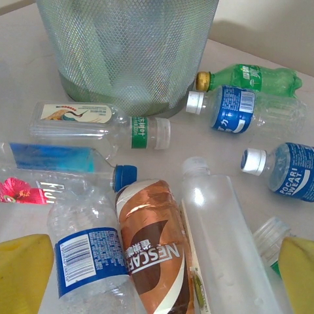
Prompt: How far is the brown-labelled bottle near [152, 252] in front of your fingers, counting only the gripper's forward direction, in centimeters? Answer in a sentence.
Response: To be level with the brown-labelled bottle near [152, 252], the gripper must still advance 8.1 centimeters.

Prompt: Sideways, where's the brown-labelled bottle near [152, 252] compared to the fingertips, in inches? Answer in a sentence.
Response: The arm's lateral step to align the jaws with the brown-labelled bottle near [152, 252] is 0.4 inches to the left.

